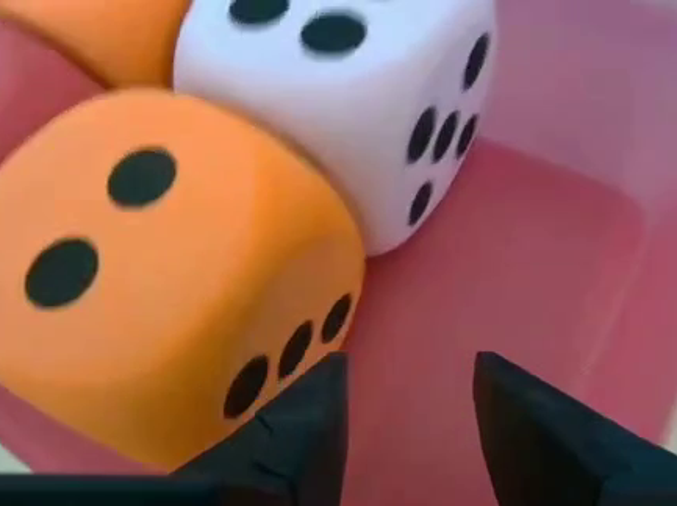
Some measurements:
How should I move — left/right, up/down — so the gripper aims at the orange die at (152, 274)? [inches] Answer in a sentence. Slide 2.1in left and 0.9in up.
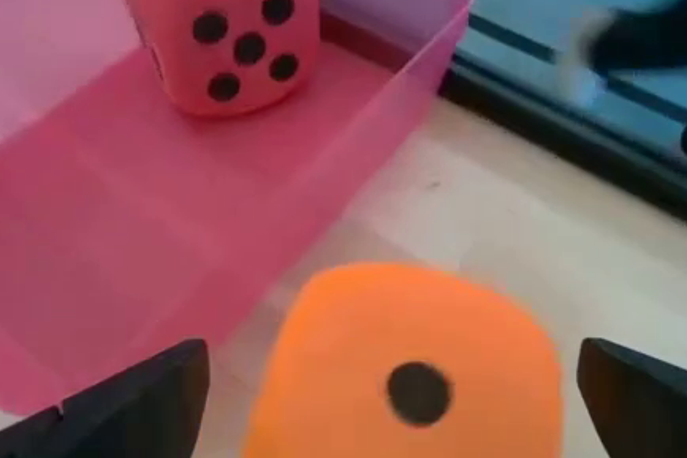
How should I move — left/right, up/down — so the gripper aims at the red die? [inches] Answer in a sentence. Slide 2.7in left and 3.0in up.
